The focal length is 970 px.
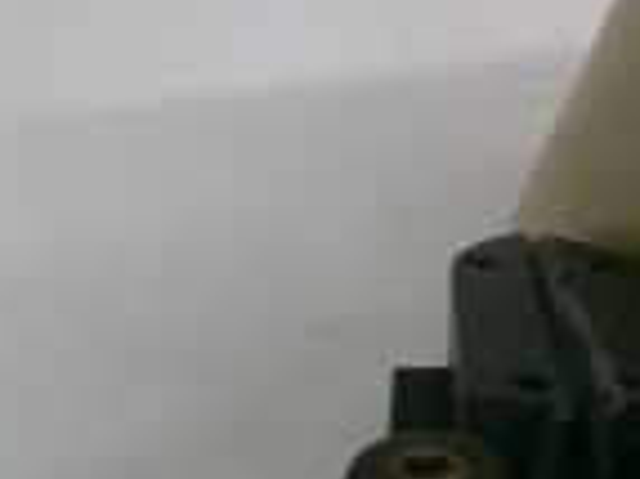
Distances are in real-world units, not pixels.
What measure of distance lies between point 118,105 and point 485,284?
87 millimetres

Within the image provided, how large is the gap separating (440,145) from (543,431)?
0.10m

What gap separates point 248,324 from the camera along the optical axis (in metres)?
0.14

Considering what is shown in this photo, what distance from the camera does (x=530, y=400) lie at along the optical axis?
0.264 feet

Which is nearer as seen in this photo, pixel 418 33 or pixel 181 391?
pixel 181 391

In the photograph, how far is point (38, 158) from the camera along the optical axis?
0.16m

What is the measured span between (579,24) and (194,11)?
7.6 centimetres

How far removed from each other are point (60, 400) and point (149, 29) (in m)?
0.07

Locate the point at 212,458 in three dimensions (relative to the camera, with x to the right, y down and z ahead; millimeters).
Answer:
(-14, 30, 132)

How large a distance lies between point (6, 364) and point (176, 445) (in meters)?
0.03

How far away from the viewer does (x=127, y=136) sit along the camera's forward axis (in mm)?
163

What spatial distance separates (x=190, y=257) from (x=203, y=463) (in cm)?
3.3

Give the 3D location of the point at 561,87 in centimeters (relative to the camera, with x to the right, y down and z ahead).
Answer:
(4.7, -2.9, 18.4)

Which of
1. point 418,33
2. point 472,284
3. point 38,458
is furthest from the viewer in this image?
point 418,33

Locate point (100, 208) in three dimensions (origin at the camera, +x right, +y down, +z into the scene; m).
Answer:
(-0.032, -0.004, 0.154)

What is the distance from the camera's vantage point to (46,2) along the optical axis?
0.18 m

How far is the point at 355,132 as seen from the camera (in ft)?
0.56

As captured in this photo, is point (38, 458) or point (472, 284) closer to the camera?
point (472, 284)

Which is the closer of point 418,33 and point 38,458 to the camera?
point 38,458

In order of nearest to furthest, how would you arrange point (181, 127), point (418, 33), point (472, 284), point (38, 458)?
point (472, 284), point (38, 458), point (181, 127), point (418, 33)

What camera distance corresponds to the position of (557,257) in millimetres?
101

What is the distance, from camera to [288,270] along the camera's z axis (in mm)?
151

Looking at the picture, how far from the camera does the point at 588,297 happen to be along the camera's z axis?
0.09 meters
